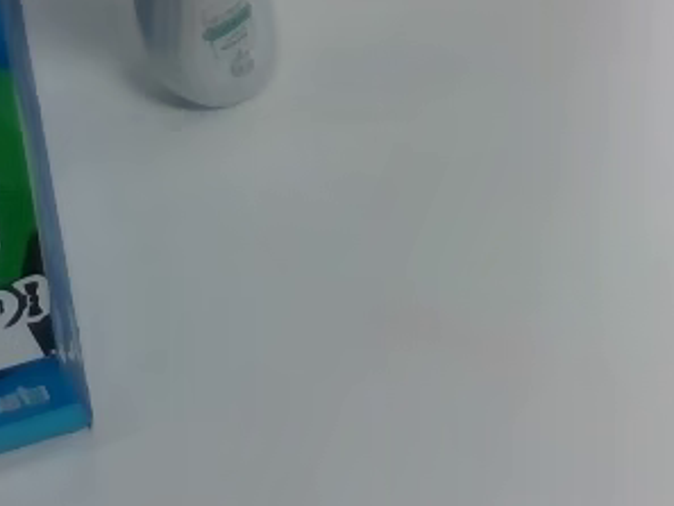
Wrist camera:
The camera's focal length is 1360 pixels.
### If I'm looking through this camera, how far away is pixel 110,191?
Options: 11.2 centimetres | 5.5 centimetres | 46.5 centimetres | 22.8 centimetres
46.5 centimetres

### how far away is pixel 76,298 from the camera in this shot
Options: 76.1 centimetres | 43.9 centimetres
43.9 centimetres

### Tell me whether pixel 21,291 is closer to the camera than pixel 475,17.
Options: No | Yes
Yes

